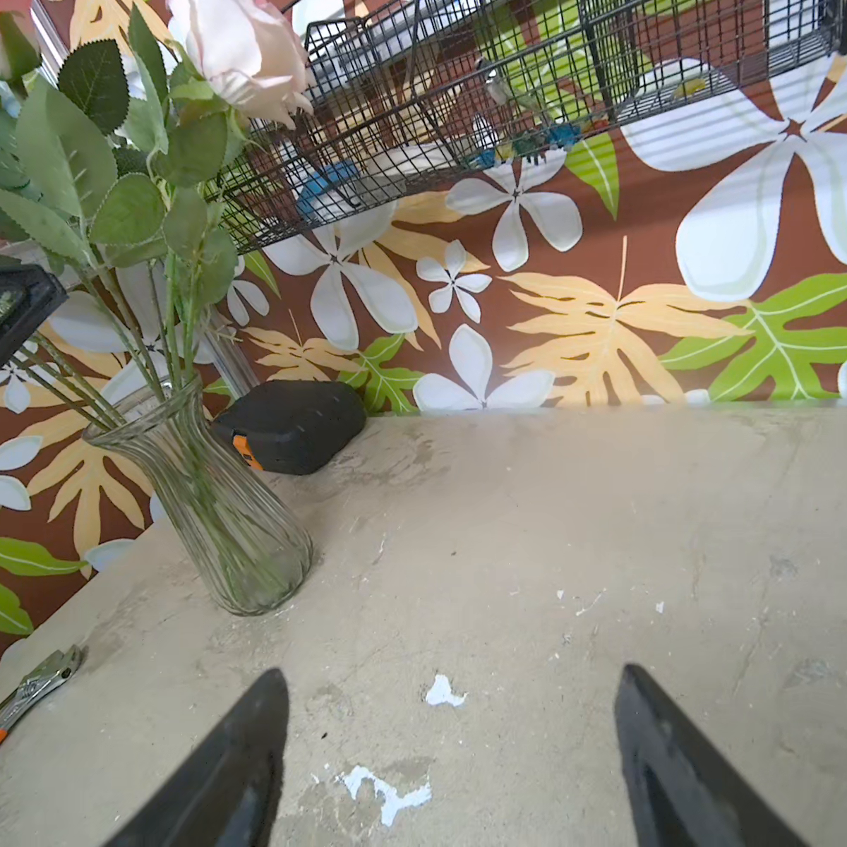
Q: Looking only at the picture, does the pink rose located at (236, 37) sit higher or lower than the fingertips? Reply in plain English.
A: The pink rose located at (236, 37) is higher in the picture.
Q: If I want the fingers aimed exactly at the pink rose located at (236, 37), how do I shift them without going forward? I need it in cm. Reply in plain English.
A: In the wrist camera view, aligning the jaws with the pink rose located at (236, 37) takes a move of 10.9 centimetres to the left and 14.3 centimetres up.
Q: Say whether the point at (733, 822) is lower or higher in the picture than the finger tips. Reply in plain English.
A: The point at (733, 822) is lower in the picture.
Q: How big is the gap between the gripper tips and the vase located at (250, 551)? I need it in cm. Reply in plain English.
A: The distance separating the vase located at (250, 551) from the fingertips is 38.9 centimetres.
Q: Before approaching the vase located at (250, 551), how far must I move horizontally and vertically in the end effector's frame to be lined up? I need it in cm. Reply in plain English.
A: Aligning the claw with the vase located at (250, 551) in the tool frame takes 18.3 centimetres to the left and 20.4 centimetres down.
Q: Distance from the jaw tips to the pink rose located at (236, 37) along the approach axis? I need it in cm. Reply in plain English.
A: The axial distance from the jaws to the pink rose located at (236, 37) is 23.1 centimetres.
